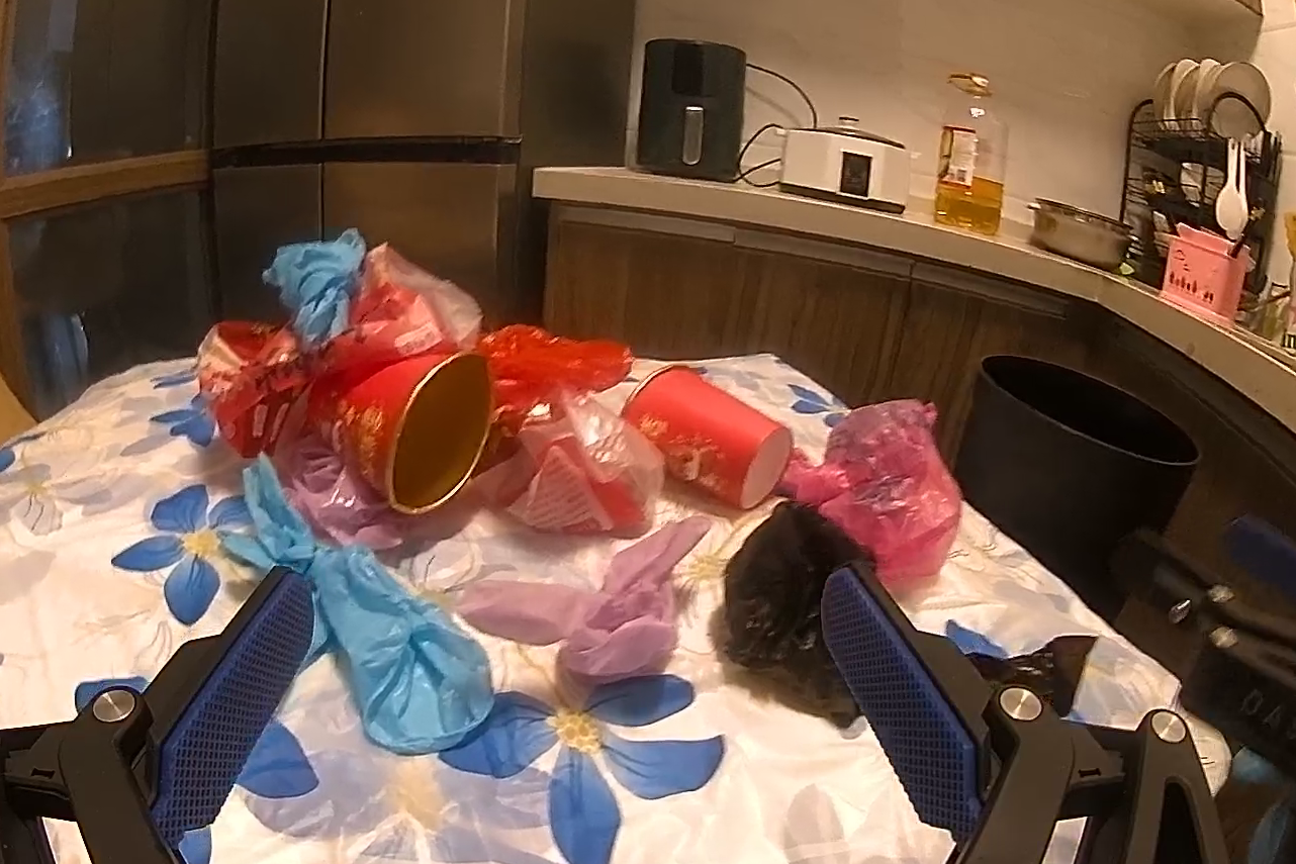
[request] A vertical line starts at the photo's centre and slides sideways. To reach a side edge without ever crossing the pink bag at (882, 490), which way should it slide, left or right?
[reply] left
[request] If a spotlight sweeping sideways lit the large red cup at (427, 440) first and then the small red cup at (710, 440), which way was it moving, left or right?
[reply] right
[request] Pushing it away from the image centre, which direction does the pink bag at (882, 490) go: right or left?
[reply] right
